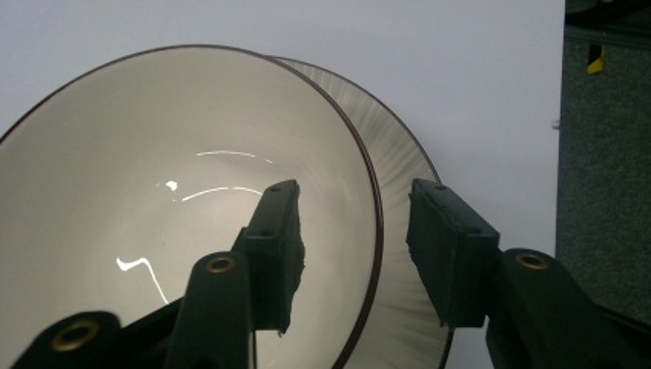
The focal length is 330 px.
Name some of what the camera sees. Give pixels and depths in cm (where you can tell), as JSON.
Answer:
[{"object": "plate", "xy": [399, 185]}, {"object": "bowl", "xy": [154, 191], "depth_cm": 16.8}]

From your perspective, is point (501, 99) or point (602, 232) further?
point (602, 232)

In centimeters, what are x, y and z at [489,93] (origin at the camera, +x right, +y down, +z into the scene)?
(8.8, -4.9, 17.9)

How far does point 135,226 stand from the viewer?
0.168 m

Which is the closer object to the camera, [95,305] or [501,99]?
[95,305]

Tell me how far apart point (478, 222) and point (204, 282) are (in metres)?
0.059

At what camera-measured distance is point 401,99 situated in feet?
0.593

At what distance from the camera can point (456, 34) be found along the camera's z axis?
0.193 m

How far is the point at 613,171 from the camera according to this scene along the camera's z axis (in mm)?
813

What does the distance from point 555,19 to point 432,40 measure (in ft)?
0.238

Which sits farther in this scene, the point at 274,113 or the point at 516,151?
the point at 516,151

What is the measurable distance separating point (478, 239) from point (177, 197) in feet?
0.485

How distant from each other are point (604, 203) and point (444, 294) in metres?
0.955

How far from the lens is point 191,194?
0.171 meters

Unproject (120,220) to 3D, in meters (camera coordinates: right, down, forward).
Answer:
(-0.102, 0.018, 0.165)

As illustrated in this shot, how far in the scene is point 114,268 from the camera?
164mm

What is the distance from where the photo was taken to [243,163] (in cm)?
16.7

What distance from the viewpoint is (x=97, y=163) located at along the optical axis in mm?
149
